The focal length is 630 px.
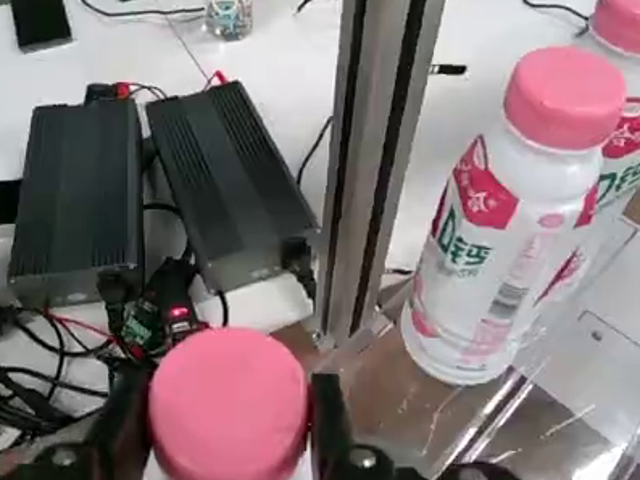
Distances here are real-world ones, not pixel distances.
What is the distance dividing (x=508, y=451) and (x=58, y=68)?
72.7 cm

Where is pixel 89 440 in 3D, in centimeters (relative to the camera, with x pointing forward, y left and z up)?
(11.6, 4.3, -3.8)

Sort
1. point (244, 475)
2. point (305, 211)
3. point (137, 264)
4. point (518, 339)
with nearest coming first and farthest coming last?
point (244, 475), point (518, 339), point (137, 264), point (305, 211)

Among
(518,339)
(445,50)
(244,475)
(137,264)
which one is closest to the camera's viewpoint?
(244,475)

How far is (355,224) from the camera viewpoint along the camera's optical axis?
44.3 centimetres

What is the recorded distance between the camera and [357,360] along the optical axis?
1.286ft

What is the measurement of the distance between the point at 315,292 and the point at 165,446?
47.8 cm

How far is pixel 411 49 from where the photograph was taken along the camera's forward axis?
328 millimetres

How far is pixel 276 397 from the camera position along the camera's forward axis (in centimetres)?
14.3

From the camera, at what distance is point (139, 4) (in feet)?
3.077

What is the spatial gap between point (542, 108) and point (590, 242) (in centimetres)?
15.3

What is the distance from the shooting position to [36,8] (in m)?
0.899

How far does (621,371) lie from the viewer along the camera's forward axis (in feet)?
1.601

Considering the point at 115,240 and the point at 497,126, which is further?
the point at 115,240

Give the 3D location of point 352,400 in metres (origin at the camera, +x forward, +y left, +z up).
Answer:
(0.383, -0.018, -0.095)

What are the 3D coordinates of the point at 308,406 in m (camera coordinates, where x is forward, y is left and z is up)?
(0.144, 0.003, -0.037)

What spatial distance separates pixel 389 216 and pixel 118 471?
1.135 ft

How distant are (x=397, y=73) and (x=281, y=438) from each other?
0.249m

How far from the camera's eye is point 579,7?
0.988 meters

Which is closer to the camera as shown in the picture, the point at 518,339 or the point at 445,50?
the point at 518,339

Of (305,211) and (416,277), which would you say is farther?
(305,211)

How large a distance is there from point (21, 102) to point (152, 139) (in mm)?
236

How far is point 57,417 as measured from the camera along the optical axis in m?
0.532
